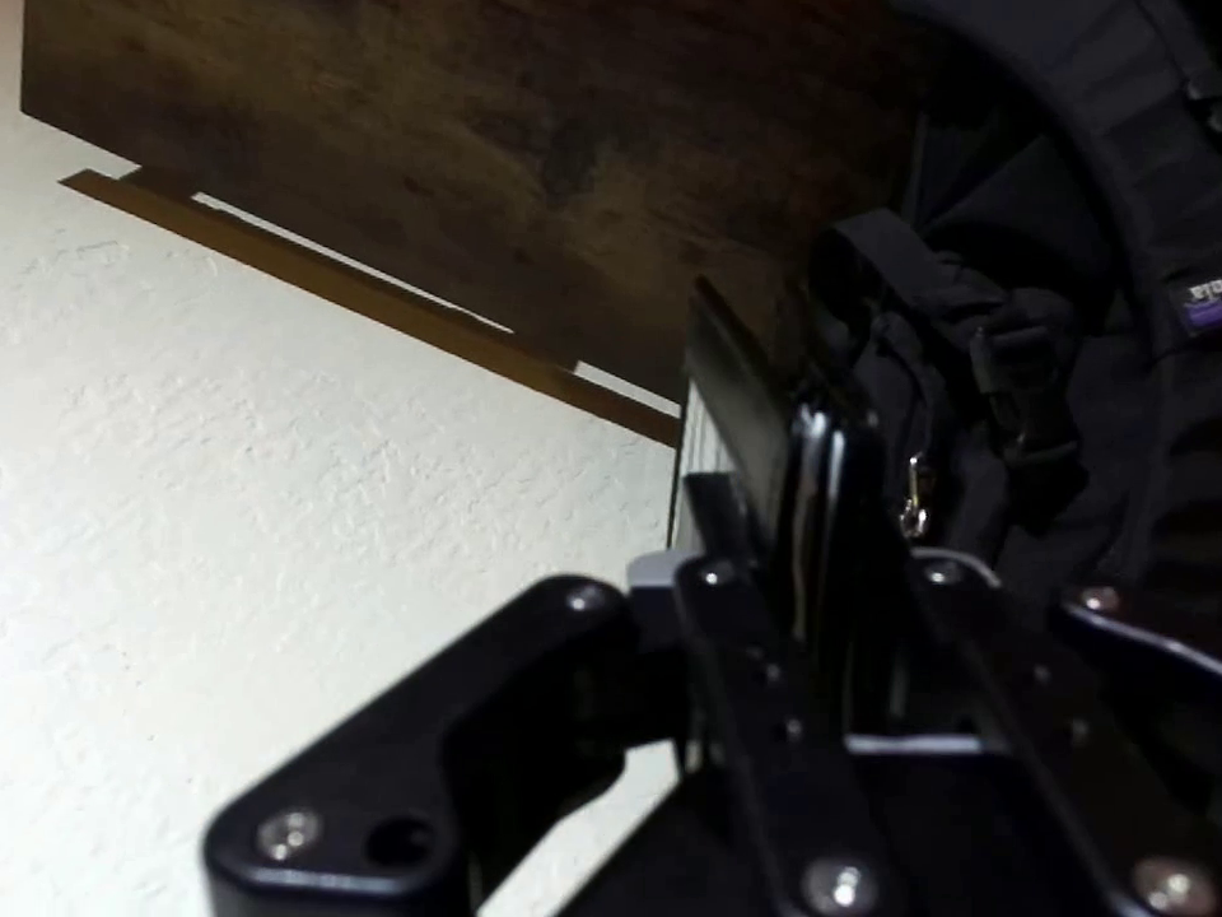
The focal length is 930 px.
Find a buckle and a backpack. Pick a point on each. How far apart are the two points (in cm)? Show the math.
Buckle: at (1015, 354), depth ≈ 28.7 cm
Backpack: at (1059, 313), depth ≈ 30.3 cm
Gap in the image plane ≈ 2.6 cm
Depth gap = 30.3 − 28.7 = 1.6 cm
Straight-line distance = √(gap in the image plane² + depth gap²) = √(2.6² + 1.6²) = 3.1 cm
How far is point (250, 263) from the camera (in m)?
0.55
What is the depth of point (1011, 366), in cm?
28.6
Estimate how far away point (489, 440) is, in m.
0.51
